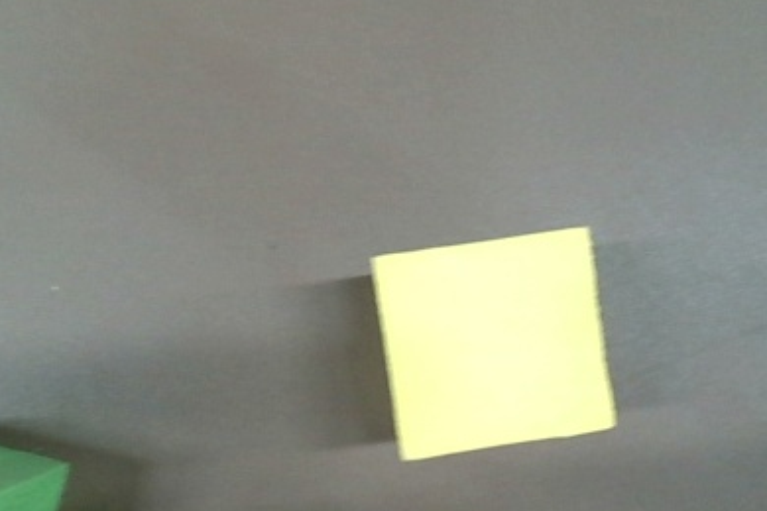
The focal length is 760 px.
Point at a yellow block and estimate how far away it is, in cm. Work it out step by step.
Pixel: (492, 327)
Edges: (386, 359), (600, 327)
Apparent size = sqrt((600 - 386)^2 + (359 - 327)^2) = 216 px
True size ≈ 6.3 cm
Depth = focal length * true size / apparent size = 760 * 6.3 / 216 = 22.2 cm
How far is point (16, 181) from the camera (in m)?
0.284
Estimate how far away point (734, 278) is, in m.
0.282
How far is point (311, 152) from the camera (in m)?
0.284
